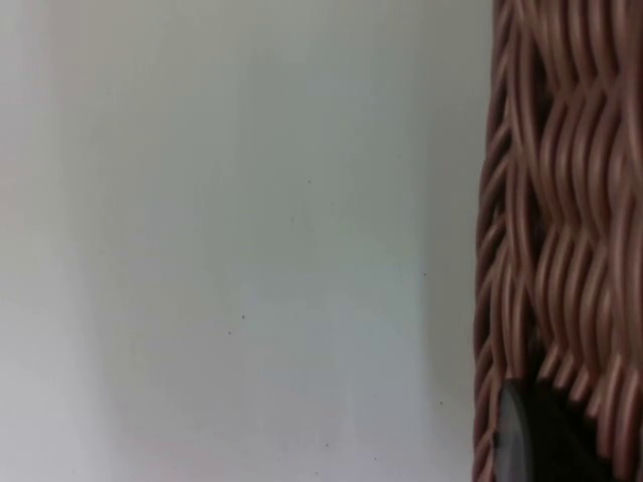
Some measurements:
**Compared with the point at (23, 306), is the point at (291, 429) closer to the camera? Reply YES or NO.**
NO

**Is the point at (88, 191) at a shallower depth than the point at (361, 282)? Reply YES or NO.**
YES

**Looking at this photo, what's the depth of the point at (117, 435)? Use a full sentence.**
The point at (117, 435) lies at roughly 0.228 m from the camera.

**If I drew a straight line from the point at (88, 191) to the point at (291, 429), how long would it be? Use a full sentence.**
The straight-line distance between the point at (88, 191) and the point at (291, 429) is 0.122 m.

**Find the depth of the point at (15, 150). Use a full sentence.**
The z-distance from the camera to the point at (15, 150) is 0.212 m.

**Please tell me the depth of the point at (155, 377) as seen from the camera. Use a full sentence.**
In this image, the depth of the point at (155, 377) is roughly 0.232 m.

